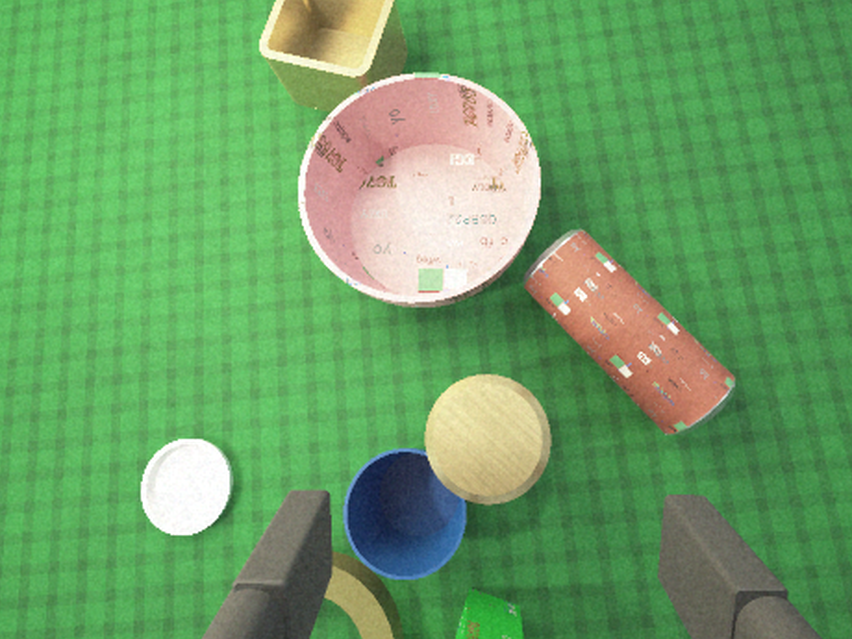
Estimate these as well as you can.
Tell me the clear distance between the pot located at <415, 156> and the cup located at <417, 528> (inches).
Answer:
3
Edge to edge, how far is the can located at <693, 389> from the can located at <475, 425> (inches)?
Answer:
2
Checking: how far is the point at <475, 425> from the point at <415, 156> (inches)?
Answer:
9
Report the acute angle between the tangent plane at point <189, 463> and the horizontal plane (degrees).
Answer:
0
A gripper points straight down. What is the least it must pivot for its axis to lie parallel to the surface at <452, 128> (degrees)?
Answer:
14
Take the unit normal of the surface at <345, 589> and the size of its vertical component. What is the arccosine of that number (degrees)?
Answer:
0
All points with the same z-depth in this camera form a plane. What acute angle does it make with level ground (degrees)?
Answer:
11
